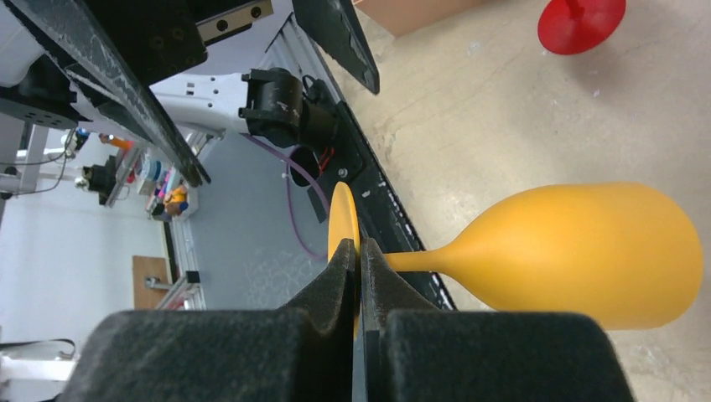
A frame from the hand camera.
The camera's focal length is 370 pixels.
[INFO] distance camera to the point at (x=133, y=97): 12.9 centimeters
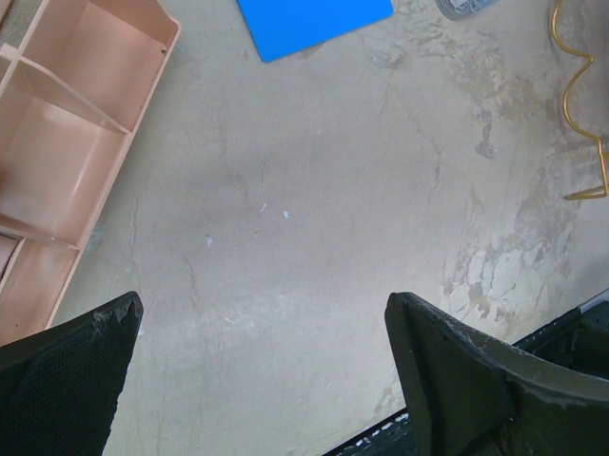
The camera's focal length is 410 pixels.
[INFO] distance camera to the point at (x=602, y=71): 59.9 centimeters
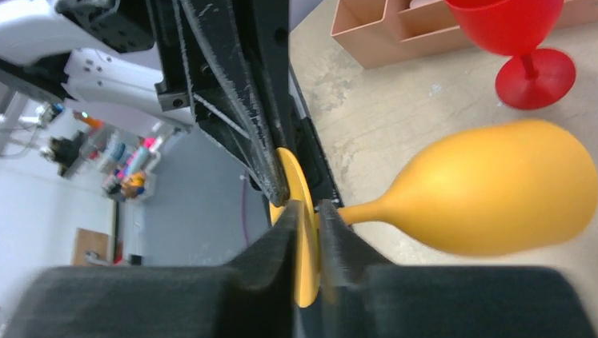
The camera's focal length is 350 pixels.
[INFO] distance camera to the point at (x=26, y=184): 264.2 centimeters
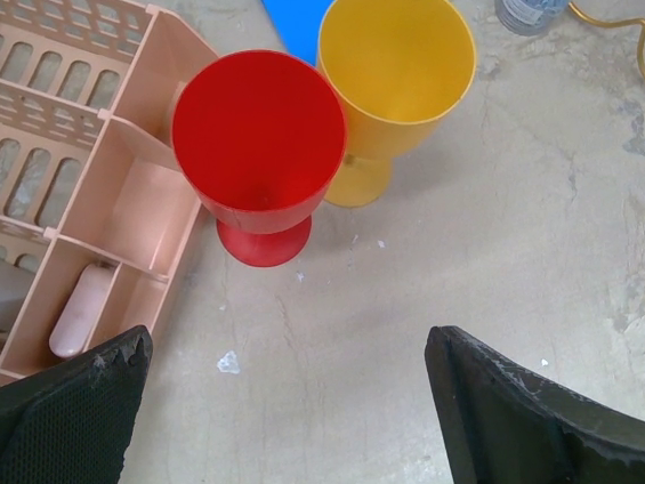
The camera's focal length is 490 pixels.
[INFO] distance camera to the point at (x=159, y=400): 35.3 centimeters
